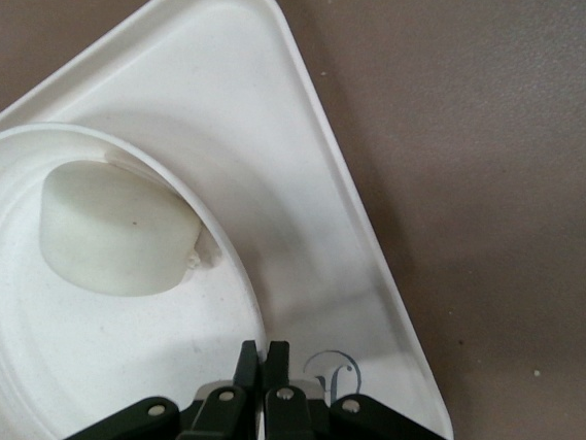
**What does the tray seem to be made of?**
It looks like white plastic.

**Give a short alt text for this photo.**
Pale lump in a white dish on a tray

**Which object has the greater depth, pixel (313, 418) or the tray @ (300, 176)?**
the tray @ (300, 176)

**Compute the depth of pixel (343, 3) in camera coordinates.**
about 14.8 cm

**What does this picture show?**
A pale, rounded lump sits in a round white dish on a white tray, with a black gripper at the bottom edge and a brown surface underneath.

